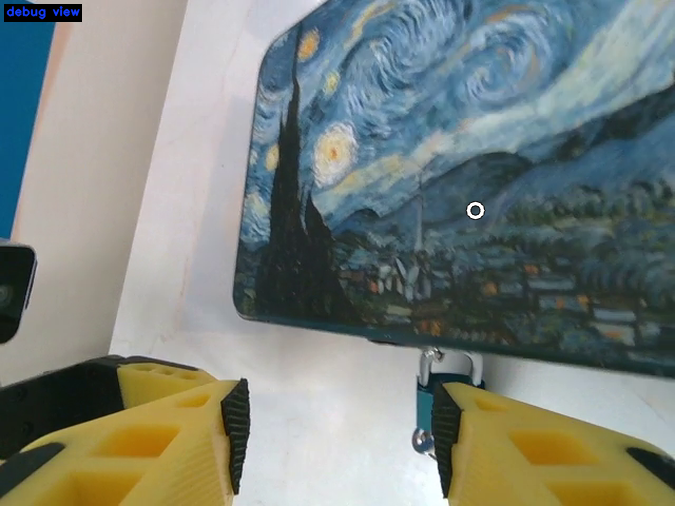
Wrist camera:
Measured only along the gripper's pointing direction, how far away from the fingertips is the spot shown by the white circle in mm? 25 millimetres
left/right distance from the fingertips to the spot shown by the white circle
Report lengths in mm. 32 millimetres right
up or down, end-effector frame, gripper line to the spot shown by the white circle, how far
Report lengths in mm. 37 millimetres up
